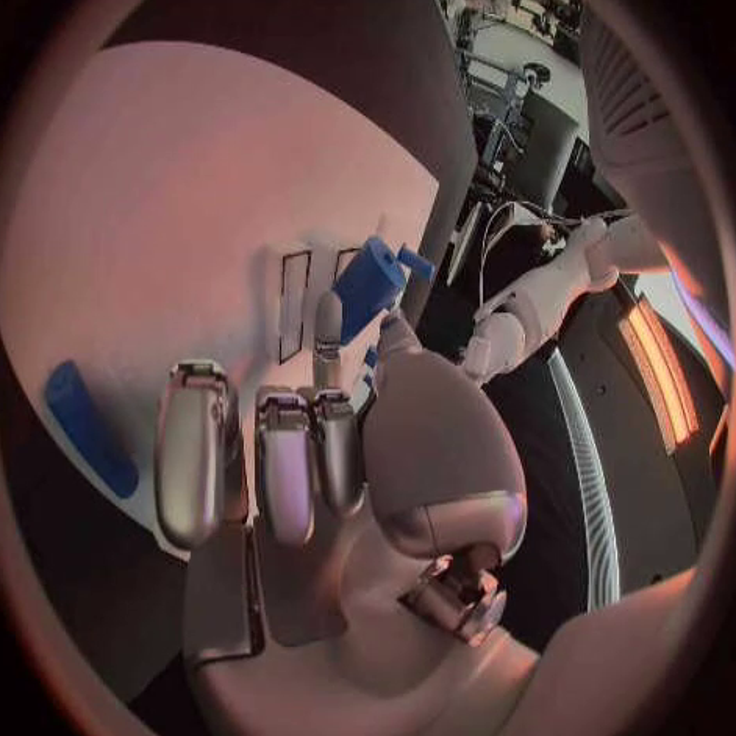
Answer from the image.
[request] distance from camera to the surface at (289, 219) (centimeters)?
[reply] About 8.9 centimeters.
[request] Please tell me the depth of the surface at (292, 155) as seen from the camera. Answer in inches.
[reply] About 2.8 inches.
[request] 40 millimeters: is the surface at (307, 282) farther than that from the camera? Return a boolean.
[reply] True
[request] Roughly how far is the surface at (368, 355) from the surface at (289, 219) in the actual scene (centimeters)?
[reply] About 19.7 centimeters.
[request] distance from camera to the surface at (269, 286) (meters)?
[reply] About 0.098 meters.
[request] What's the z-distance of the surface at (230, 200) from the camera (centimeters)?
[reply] About 6.0 centimeters.
